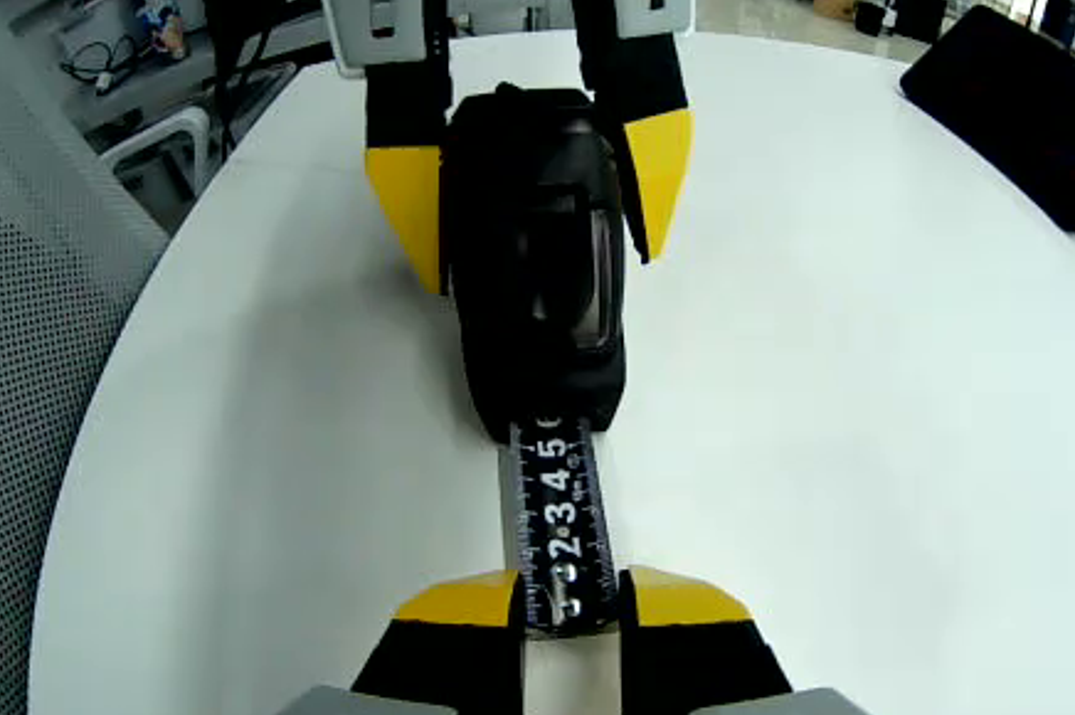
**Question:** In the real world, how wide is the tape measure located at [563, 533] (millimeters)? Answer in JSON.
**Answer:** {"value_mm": 22}

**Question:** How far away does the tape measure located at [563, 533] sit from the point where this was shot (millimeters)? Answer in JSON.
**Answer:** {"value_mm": 127}

